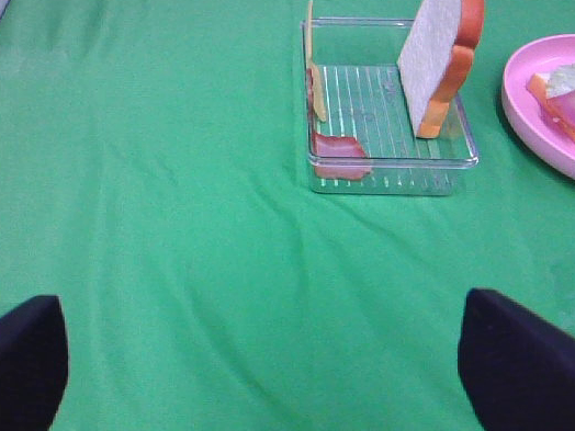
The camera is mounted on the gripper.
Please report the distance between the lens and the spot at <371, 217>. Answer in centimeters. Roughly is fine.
The spot at <371, 217> sits about 45 centimeters away.
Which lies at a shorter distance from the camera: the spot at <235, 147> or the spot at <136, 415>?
The spot at <136, 415> is closer to the camera.
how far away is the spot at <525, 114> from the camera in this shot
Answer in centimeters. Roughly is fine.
It's roughly 52 centimeters from the lens.
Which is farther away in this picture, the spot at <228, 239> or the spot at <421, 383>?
Farther: the spot at <228, 239>
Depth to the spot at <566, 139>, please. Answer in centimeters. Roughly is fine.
About 51 centimeters from the camera.
